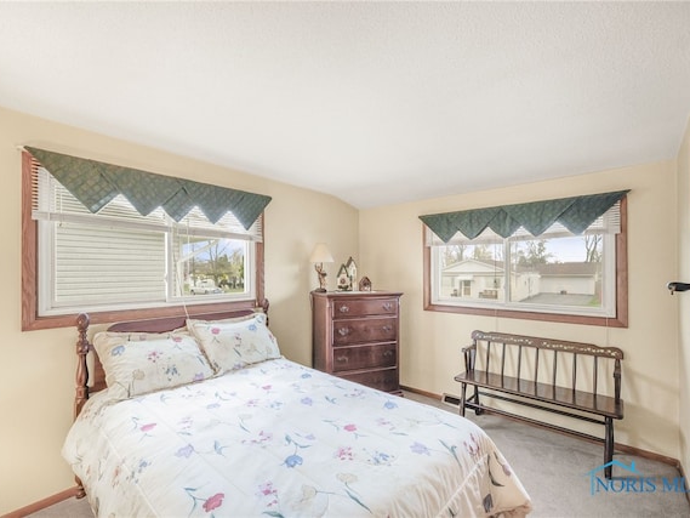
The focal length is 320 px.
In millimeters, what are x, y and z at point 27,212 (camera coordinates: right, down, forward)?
(-1880, -273, 1821)

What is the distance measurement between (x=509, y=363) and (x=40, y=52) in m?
3.79

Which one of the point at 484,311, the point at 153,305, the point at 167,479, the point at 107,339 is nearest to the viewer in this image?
the point at 167,479

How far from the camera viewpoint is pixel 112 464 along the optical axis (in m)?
1.35

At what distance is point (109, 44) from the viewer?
1.27 m

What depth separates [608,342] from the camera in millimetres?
2657

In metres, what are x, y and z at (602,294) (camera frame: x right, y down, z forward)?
(2.10, 0.29, 2.75)

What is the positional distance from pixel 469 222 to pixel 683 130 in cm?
152

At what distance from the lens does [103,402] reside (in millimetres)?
1769

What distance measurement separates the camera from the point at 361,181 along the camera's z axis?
3241mm

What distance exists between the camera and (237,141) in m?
2.27

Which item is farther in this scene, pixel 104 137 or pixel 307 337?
pixel 307 337

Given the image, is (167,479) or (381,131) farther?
(381,131)

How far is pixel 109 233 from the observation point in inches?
86.2

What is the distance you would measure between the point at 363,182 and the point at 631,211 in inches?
85.6

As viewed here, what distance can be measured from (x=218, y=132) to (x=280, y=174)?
92 cm

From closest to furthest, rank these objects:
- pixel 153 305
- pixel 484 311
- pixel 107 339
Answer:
pixel 107 339, pixel 153 305, pixel 484 311

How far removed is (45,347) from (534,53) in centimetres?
298

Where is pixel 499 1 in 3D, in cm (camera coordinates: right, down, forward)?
(51, -87, 111)

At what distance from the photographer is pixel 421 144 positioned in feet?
7.73

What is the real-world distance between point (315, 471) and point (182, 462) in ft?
1.72

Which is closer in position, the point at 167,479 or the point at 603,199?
the point at 167,479

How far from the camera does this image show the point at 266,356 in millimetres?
2494
